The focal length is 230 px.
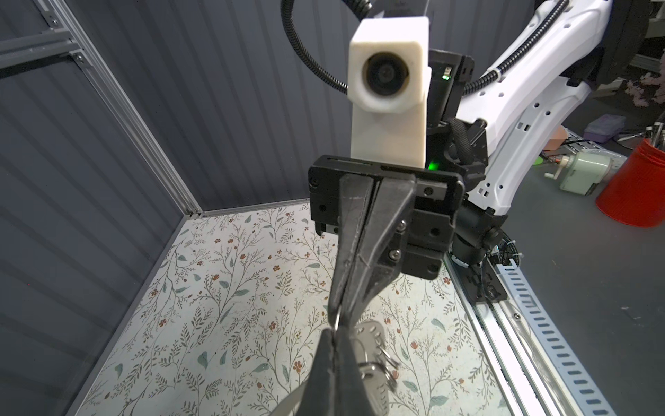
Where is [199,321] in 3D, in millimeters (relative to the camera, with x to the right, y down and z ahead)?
(-281, 223, 492)

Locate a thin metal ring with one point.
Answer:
(337,320)

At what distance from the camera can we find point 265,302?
503 mm

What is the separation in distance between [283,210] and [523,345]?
59.6cm

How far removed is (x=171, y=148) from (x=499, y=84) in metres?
0.766

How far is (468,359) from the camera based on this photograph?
0.383m

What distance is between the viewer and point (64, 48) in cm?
46.2

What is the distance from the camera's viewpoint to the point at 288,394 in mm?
381

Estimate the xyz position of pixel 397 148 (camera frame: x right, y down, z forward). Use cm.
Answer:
(4.2, -3.6, 15.2)

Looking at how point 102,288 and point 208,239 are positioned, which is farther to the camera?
point 208,239

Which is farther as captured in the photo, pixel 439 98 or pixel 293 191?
pixel 293 191

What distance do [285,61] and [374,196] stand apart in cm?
52.4

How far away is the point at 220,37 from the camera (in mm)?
505

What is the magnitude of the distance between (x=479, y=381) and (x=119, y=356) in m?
0.659

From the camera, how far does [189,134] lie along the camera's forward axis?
64.3cm

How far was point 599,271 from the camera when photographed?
0.449 metres

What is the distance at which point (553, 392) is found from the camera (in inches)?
13.41

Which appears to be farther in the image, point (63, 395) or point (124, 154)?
point (124, 154)
